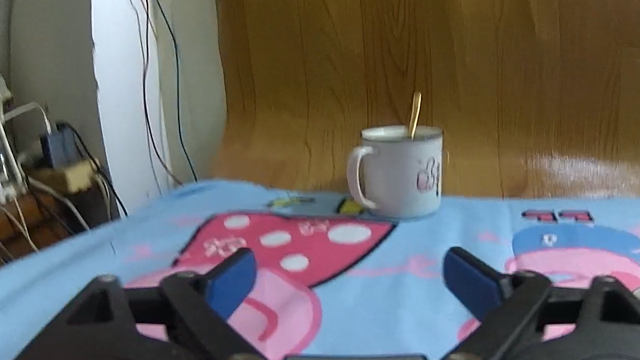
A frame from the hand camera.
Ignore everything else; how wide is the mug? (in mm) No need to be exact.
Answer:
101
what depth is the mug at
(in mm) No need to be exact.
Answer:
367
